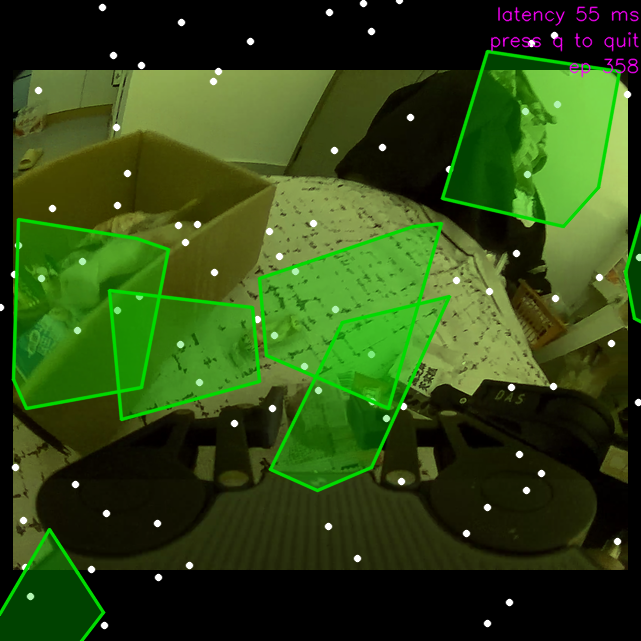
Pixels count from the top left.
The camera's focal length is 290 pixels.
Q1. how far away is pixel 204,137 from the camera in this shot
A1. 100.4 cm

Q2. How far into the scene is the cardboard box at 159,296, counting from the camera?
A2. 11.6 cm

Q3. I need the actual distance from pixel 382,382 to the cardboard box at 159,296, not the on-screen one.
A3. 17.6 cm

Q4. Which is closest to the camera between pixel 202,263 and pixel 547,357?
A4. Pixel 202,263

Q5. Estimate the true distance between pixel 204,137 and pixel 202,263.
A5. 126.3 cm

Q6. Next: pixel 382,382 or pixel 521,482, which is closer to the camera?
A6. Pixel 521,482

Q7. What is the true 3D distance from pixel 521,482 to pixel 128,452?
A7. 10.0 cm

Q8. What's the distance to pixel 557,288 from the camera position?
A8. 63.8 cm

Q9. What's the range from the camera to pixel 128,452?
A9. 5.9 cm

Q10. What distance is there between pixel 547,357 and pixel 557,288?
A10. 31.4 cm

